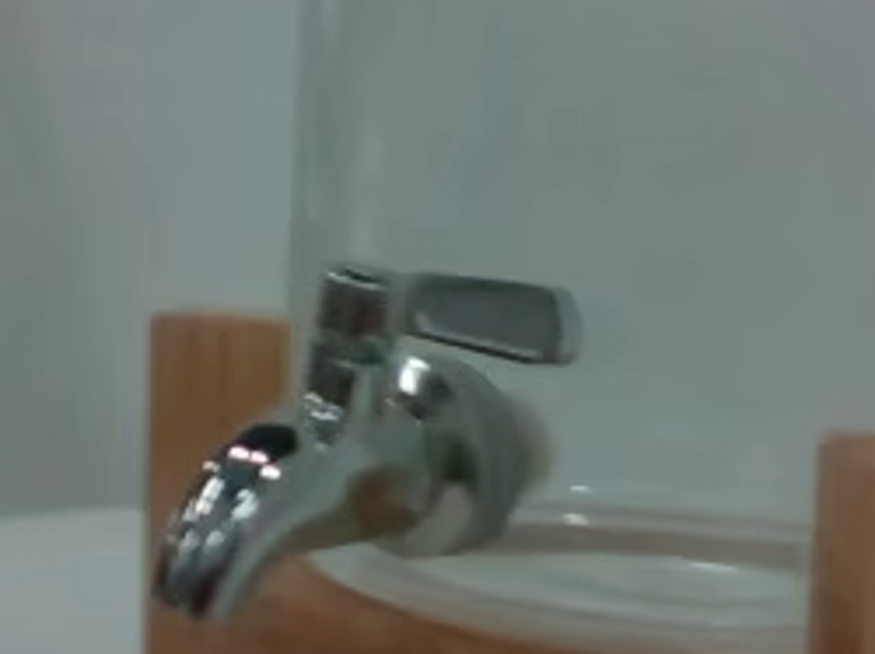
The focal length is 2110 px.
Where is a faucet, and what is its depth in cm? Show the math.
Location: (397, 449)
Edge pixels: (294, 403), (498, 531)
Apparent size = √((498 − 294)² + (531 − 403)²) = 241 px
True size ≈ 4.1 cm
Distance from the camera = focal length × true size ÷ apparent size = 2110 × 4.1 ÷ 241 = 35.9 cm
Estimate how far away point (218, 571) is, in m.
0.33
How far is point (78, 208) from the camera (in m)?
0.89
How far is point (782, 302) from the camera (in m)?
0.34
